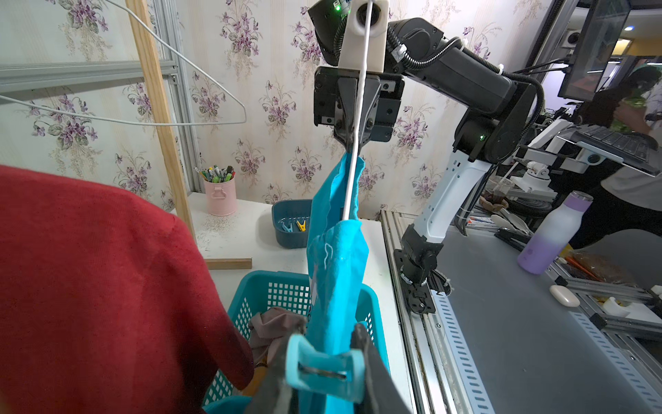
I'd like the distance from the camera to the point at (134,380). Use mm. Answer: Approximately 143 millimetres.
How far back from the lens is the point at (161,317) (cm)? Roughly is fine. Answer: I'd say 15 centimetres.
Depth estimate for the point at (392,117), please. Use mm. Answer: Its depth is about 269 millimetres.
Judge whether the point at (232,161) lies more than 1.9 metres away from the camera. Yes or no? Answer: no
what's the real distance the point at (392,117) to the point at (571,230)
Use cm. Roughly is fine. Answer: ~71 centimetres
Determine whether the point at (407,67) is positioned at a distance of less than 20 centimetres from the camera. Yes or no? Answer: no
